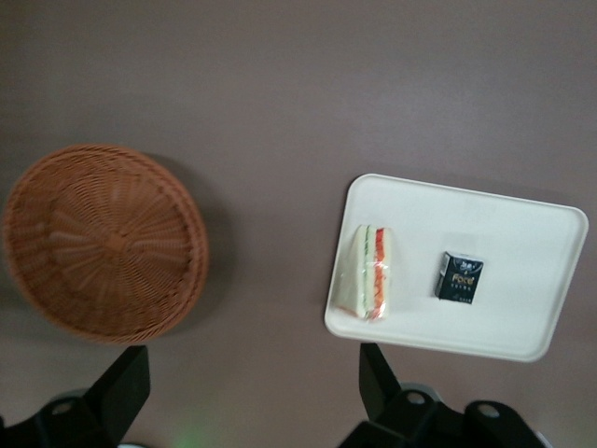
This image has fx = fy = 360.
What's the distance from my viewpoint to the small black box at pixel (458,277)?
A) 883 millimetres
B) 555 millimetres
B
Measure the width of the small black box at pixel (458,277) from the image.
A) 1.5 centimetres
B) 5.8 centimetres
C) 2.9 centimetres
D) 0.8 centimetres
B
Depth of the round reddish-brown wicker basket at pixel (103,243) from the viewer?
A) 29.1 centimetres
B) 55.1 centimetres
B
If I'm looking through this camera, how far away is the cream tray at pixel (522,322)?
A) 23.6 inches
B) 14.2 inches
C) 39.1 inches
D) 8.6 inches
A
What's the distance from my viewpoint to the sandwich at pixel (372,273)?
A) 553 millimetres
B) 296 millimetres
A
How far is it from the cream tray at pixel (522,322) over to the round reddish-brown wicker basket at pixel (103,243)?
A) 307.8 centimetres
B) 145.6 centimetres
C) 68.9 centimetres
C
